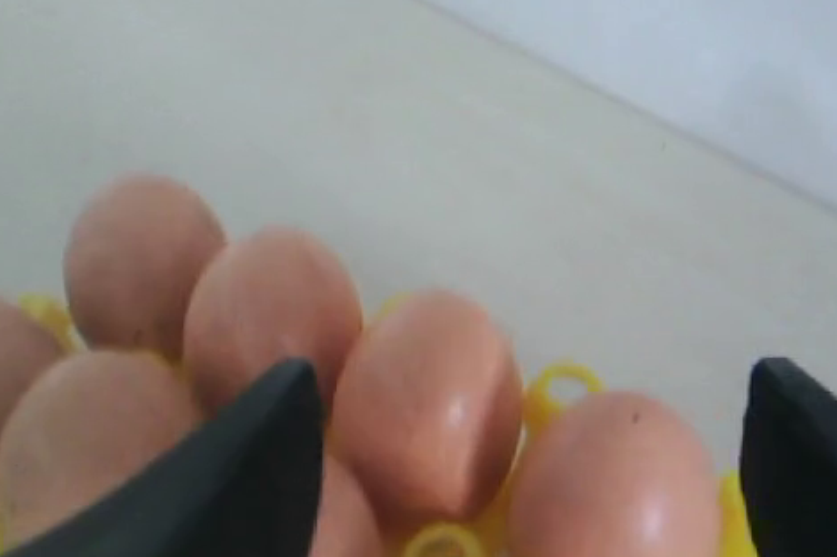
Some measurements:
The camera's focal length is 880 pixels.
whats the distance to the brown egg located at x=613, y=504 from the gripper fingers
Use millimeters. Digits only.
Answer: 55
